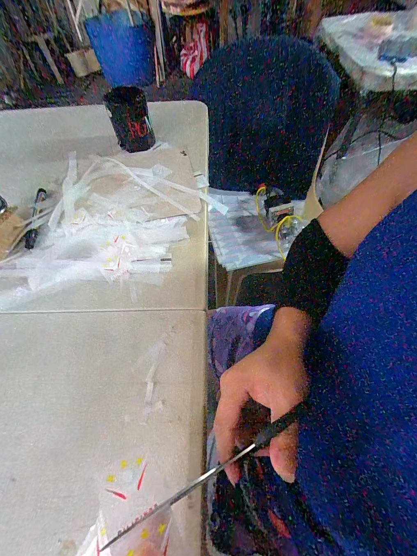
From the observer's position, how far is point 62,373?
29.6 cm

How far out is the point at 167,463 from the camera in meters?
0.238

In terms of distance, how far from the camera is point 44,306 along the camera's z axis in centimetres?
35.2

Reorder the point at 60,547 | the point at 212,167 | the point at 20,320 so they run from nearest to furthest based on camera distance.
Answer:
1. the point at 60,547
2. the point at 20,320
3. the point at 212,167

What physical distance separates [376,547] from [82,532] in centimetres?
23.8

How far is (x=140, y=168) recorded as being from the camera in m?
0.491

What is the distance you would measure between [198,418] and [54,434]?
0.508ft

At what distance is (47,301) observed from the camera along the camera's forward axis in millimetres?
356

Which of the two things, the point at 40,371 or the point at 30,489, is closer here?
the point at 30,489

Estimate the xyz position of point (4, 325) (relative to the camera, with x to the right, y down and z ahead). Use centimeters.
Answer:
(-28.3, 6.5, 33.9)

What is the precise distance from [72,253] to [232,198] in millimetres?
675

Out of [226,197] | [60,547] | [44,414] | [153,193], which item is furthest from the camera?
[226,197]

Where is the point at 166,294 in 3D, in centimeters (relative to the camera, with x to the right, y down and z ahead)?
(-6.0, 2.4, 34.8)

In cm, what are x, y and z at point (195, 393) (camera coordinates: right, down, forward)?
(-1.4, 13.0, 27.7)

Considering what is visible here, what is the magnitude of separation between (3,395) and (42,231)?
0.257m

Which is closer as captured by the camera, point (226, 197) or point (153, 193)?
point (153, 193)

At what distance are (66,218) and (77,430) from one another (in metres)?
0.334

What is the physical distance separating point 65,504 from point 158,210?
0.390 m

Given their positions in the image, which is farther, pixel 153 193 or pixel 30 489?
pixel 153 193

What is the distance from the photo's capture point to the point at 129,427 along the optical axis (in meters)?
0.260

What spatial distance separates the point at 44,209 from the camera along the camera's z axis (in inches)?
17.36

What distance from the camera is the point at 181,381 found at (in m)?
0.285

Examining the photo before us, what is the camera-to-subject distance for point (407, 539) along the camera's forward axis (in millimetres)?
166
